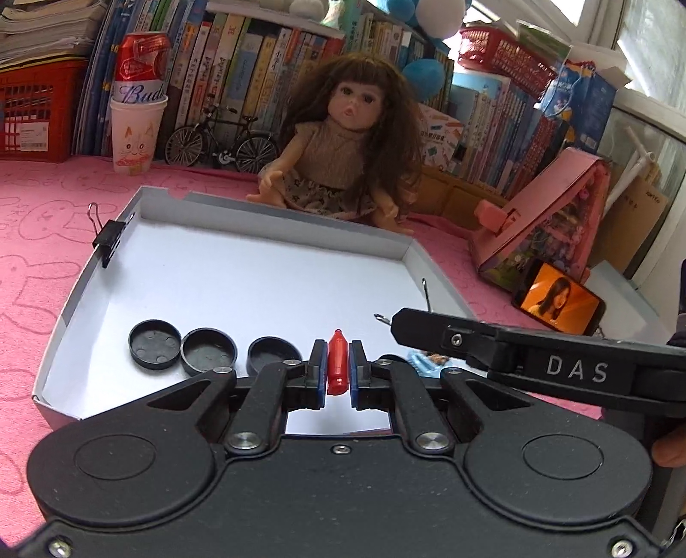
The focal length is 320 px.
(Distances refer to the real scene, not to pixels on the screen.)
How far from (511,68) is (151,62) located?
0.61 meters

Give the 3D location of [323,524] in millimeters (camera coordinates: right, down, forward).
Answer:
(-3, 40, 38)

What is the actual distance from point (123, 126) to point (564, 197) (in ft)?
1.86

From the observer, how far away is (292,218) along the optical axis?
0.31 meters

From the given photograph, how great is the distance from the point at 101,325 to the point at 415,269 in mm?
307

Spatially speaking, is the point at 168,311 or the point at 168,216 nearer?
the point at 168,311

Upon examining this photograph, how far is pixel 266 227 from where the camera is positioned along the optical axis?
0.31m

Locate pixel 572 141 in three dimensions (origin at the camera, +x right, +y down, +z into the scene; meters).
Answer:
(0.531, -0.297, 0.548)

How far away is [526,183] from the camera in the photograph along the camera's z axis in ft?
2.07

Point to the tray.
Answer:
(103,275)

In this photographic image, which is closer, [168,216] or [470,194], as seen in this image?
[168,216]

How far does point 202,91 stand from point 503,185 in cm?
61.9

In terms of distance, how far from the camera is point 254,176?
0.43m

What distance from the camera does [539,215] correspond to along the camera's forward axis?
1.212ft

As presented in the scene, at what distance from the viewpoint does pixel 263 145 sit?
431 millimetres

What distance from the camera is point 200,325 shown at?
7.69 inches

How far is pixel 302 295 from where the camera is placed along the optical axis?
26.2 cm

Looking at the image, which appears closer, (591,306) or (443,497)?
(443,497)
